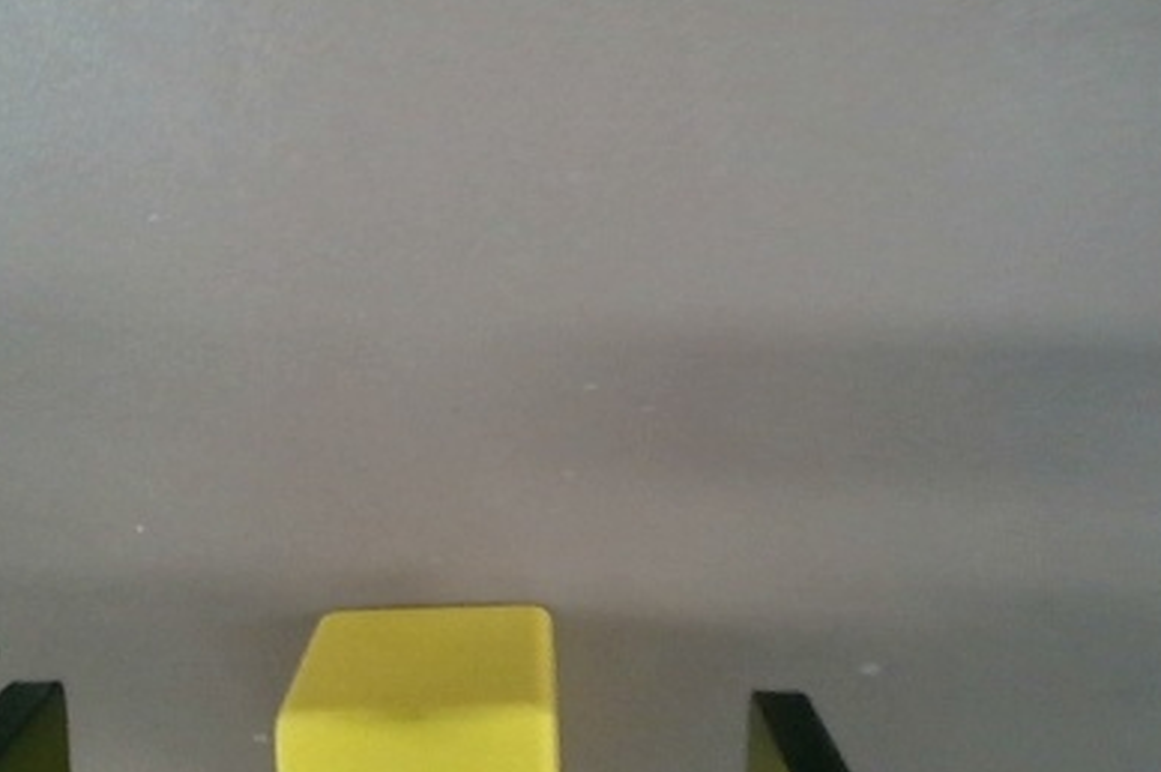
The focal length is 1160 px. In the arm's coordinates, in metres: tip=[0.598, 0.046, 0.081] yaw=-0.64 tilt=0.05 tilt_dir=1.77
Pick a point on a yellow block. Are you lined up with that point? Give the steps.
Yellow block: pixel (417, 734)
Where the gripper would land: (455, 542)
Gap right in the picture: about -0.004 m
Gap up in the picture: about -0.020 m
Picture right, in the arm's axes = (cos(yaw), sin(yaw)) = (cos(-0.64), sin(-0.64)) = (0.802, -0.597)
Picture up, in the arm's axes = (-sin(yaw), cos(yaw)) = (0.597, 0.802)
Move = gap right * picture right + gap up * picture up = -0.004 * (0.802, -0.597) + (-0.020) * (0.597, 0.802) = (-0.015, -0.014) m
Goal = tip + move = (0.598, 0.046) + (-0.015, -0.014) = (0.583, 0.032) m
Distance to move = sqrt((-0.015)^2 + (-0.014)^2) = 0.021 m
Lined up (within 0.02 m)? 0.021 >= 0.02, so no
